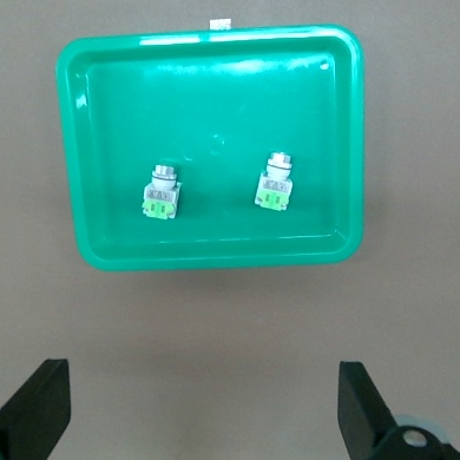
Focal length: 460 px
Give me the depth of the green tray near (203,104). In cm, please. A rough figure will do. 52cm
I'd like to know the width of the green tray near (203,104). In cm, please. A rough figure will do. 33cm
